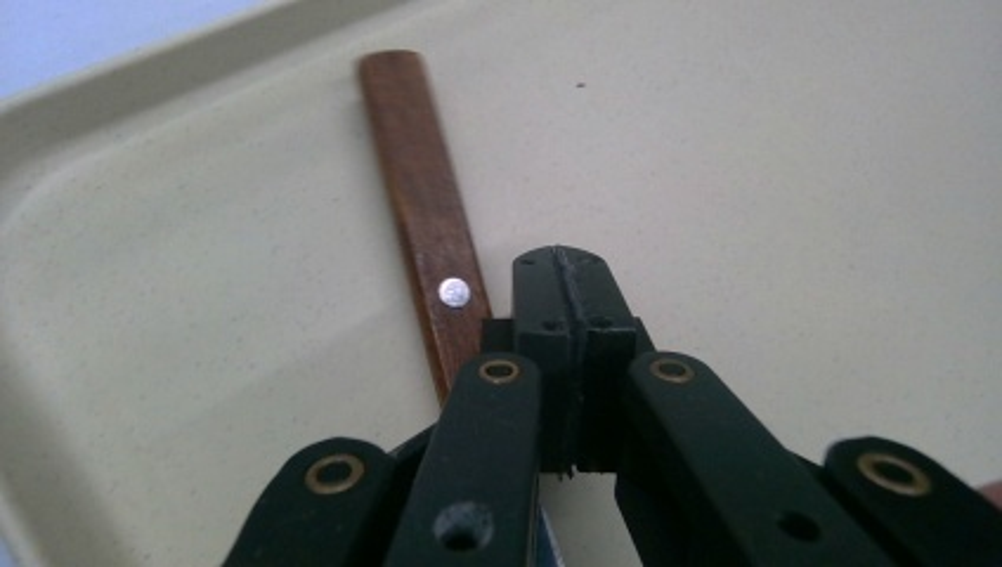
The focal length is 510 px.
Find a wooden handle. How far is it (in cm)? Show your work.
Position in the image: (419, 178)
Edges: (398, 229), (465, 213)
Span in pixels = sqrt((465 - 398)^2 + (229 - 213)^2) = 69 px
Actual span: about 1.4 cm
Distance = focal length * actual span / span in pixels = 510 * 1.4 / 69 = 10.3 cm
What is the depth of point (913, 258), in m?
0.145
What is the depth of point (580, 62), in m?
0.146
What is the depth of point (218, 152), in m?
0.115
